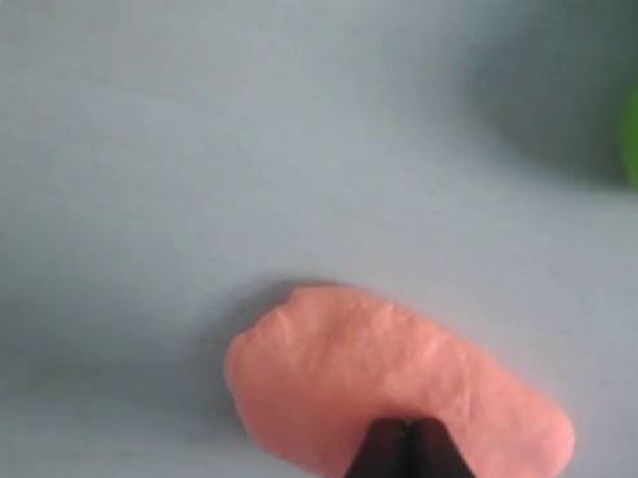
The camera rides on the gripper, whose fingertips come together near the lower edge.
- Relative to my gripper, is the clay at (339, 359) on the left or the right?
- Left
